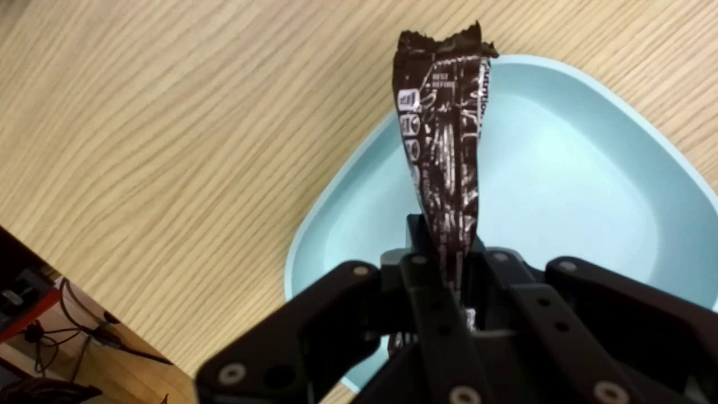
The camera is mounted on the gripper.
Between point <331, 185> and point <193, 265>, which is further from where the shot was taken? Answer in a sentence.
Point <193, 265> lies farther out.

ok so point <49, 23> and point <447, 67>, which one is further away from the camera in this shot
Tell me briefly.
Farther: point <49, 23>

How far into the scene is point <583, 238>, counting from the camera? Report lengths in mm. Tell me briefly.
217 millimetres, roughly.

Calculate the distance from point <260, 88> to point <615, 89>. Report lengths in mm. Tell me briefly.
Somewhere around 171 millimetres.

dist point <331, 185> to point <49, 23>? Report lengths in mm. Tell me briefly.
~160 millimetres

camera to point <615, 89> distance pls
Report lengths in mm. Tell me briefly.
Roughly 195 millimetres.

